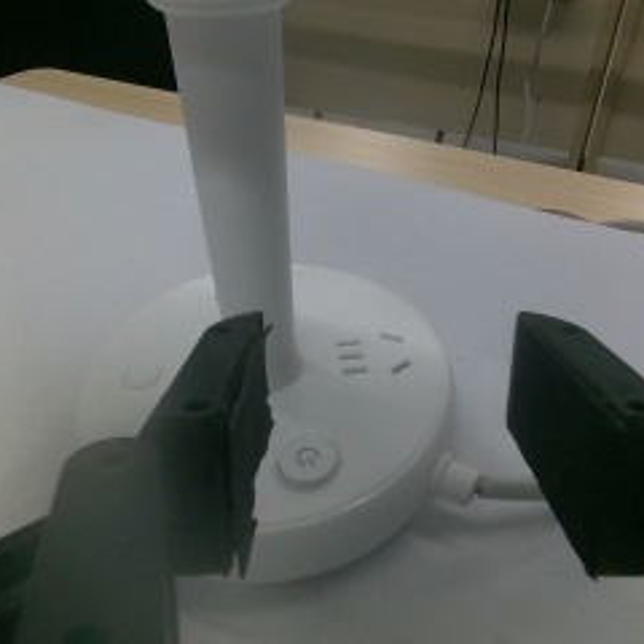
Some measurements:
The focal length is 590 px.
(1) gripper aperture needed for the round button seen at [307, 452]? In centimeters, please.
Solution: 1.5
